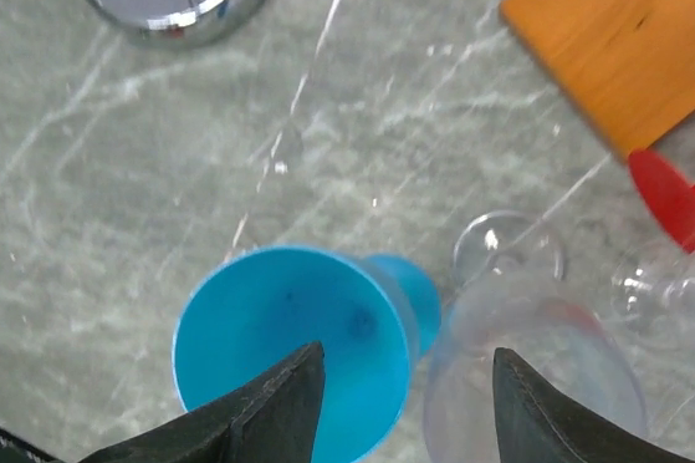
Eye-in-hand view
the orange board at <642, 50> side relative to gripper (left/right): Right
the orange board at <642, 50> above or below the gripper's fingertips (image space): Above
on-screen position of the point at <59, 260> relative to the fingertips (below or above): Above
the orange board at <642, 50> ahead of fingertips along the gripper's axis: 21.7 cm
